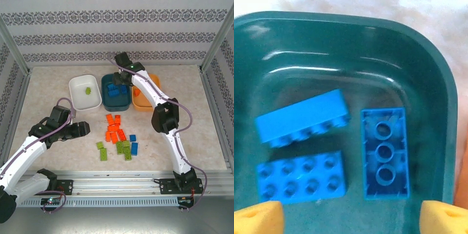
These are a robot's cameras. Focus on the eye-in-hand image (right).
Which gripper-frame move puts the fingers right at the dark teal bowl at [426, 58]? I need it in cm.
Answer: Right by 4.5 cm, then up by 3.9 cm, then forward by 8.2 cm.
